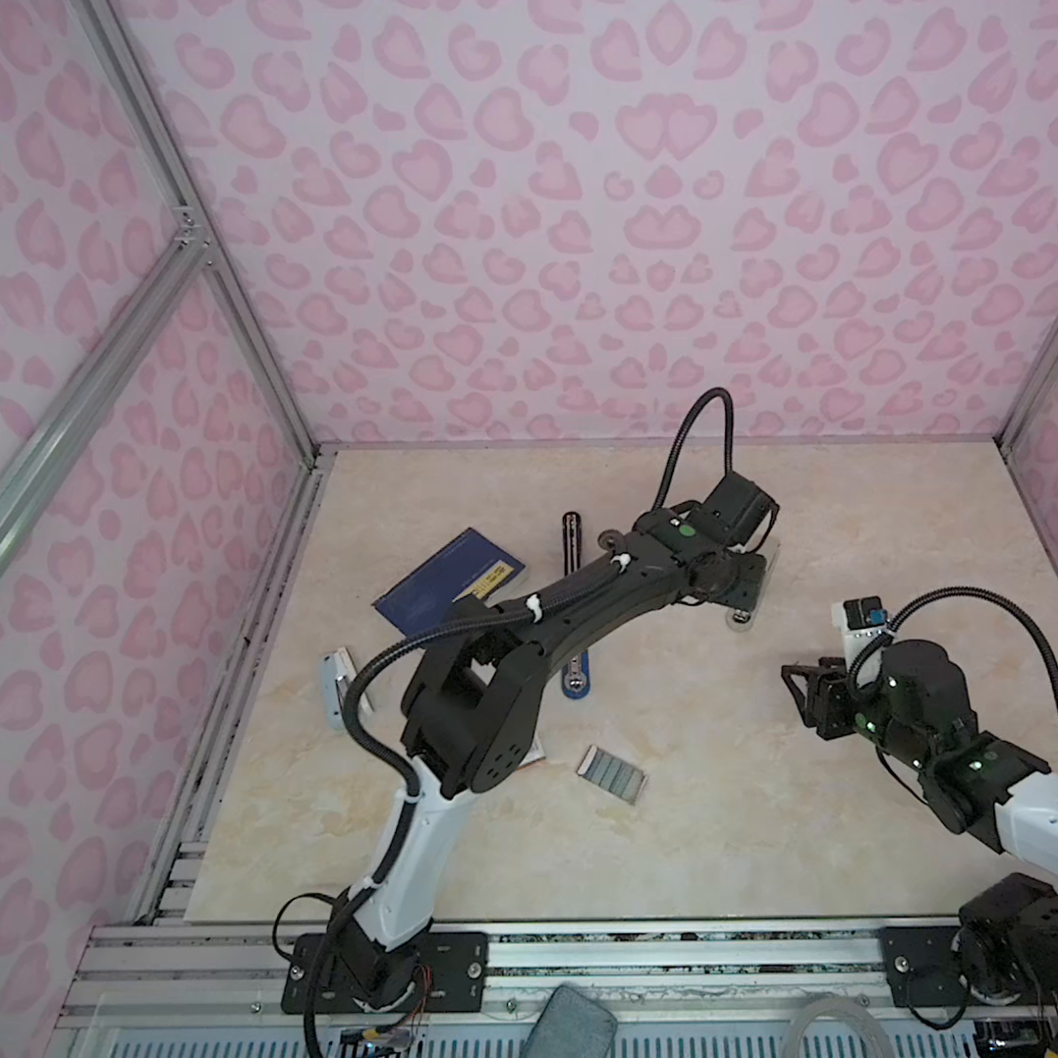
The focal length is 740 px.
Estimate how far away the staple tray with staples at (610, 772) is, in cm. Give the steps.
Opposite edges: (578, 756), (641, 788)
True span ≈ 8.3 cm
Span in the image = √((641 − 578)² + (788 − 756)²) = 71 px
Distance from the camera = focal length × true span / span in the image = 740 × 8.3 / 71 = 86.5 cm
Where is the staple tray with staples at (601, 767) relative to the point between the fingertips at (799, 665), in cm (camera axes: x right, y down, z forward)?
-23.2, 12.8, 2.4
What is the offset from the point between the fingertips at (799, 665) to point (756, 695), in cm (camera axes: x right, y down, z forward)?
-3.3, 5.7, 8.9
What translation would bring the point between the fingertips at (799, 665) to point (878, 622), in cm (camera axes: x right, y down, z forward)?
5.3, -6.9, -11.5
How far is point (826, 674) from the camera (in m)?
0.77
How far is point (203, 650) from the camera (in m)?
0.98
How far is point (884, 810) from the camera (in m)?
0.86
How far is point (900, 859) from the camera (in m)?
0.83
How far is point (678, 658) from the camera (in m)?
0.98
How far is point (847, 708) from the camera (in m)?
0.75
